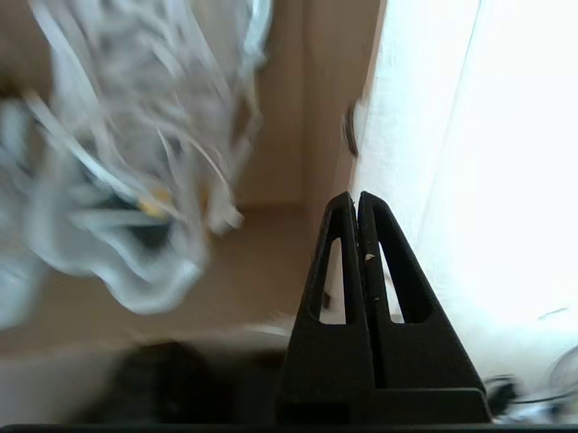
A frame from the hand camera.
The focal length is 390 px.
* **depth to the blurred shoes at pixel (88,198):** 22 cm.
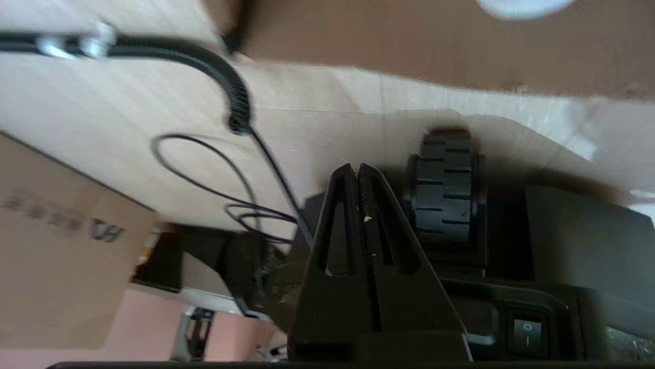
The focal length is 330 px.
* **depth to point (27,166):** 74 cm.
